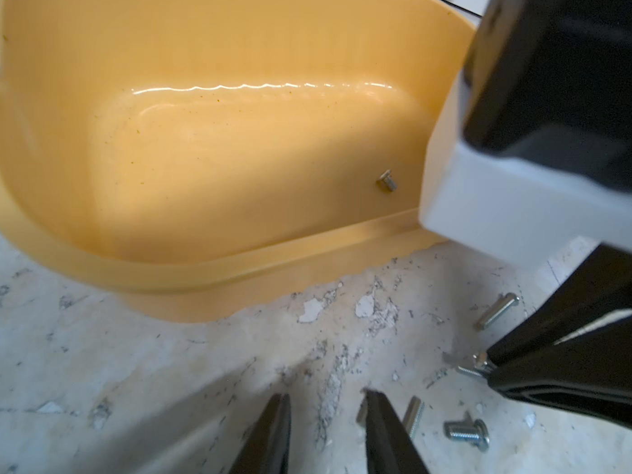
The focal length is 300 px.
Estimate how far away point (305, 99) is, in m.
0.215
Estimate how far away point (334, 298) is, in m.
0.152
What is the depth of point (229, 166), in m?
0.171
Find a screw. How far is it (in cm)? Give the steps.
Location: (469, 430)
Edge pixels: (446, 422), (489, 438)
Size in pixels = √((489 - 446)² + (438 - 422)²) = 46 px
True size ≈ 2.0 cm
Depth = focal length × true size / size in pixels = 300 × 2.0 / 46 = 13.0 cm
